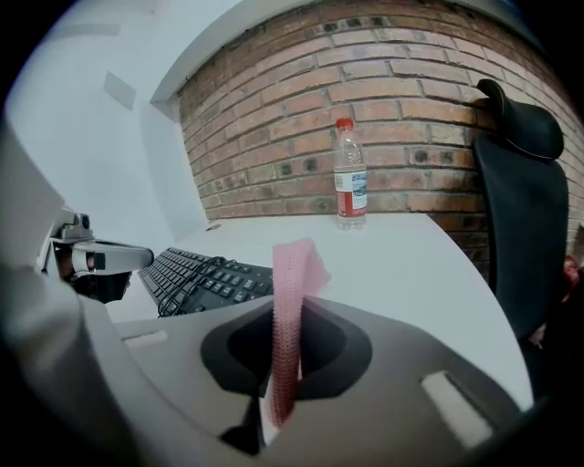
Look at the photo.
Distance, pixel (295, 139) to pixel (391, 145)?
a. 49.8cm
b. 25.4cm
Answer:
b
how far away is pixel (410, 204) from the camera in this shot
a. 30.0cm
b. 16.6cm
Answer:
a
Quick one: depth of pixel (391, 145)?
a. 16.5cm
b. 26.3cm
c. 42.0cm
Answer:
b
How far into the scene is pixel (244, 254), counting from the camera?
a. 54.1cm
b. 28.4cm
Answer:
b
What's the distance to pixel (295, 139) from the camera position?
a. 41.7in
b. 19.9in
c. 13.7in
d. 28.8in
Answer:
c
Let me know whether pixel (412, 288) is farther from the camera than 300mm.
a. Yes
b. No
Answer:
b
